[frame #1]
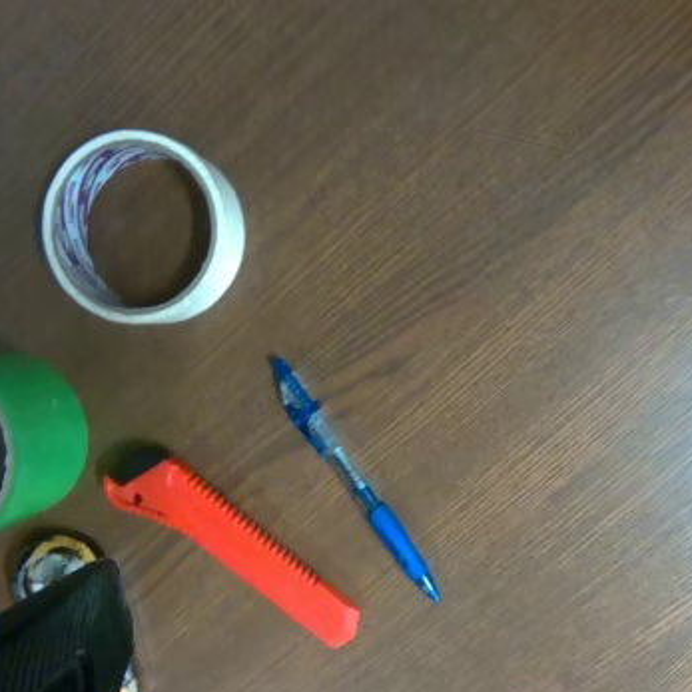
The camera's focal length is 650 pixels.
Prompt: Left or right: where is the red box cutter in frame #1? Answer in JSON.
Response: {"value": "left"}

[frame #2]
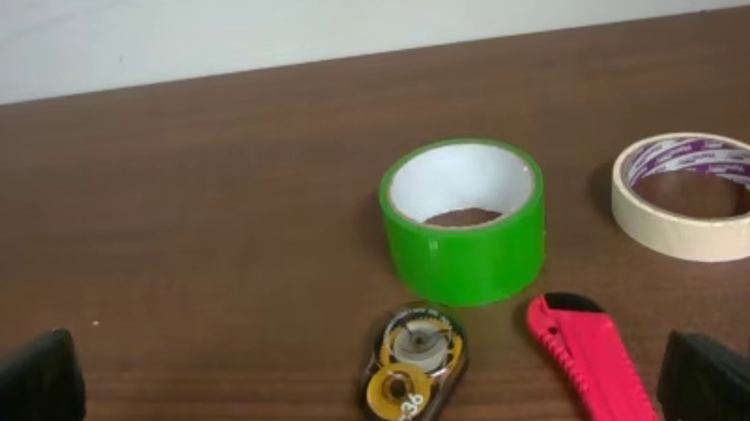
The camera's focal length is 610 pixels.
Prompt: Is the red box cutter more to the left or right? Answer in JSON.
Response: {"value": "right"}

